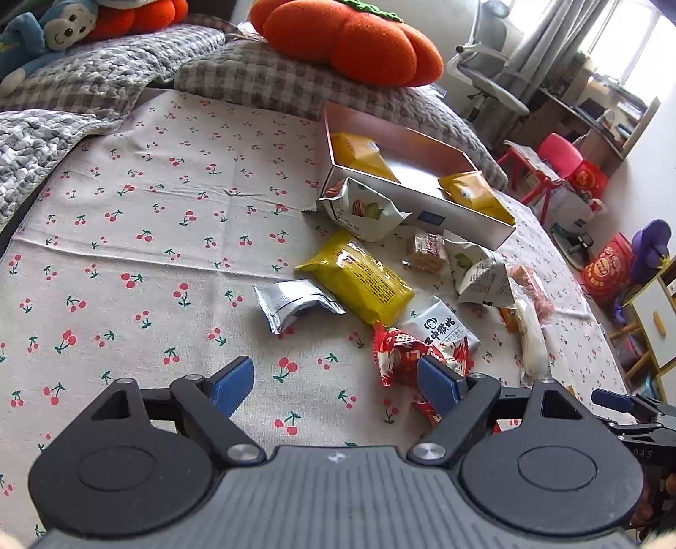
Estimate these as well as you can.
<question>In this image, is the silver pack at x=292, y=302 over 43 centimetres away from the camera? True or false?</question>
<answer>false</answer>
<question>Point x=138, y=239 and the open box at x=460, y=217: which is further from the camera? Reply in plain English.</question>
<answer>The open box at x=460, y=217 is further away.</answer>
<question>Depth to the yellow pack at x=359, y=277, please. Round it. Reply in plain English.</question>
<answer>Depth: 23 centimetres.</answer>
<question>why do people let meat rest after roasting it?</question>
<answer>resting helps the meat hold onto its juices when you cut it.</answer>
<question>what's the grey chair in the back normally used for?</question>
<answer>it's normally used for sitting on, like when working at a desk.</answer>
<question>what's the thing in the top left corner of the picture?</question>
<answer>it's a blue plush toy with a pale face.</answer>
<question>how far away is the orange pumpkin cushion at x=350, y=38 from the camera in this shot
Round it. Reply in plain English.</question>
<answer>About 34 centimetres.</answer>
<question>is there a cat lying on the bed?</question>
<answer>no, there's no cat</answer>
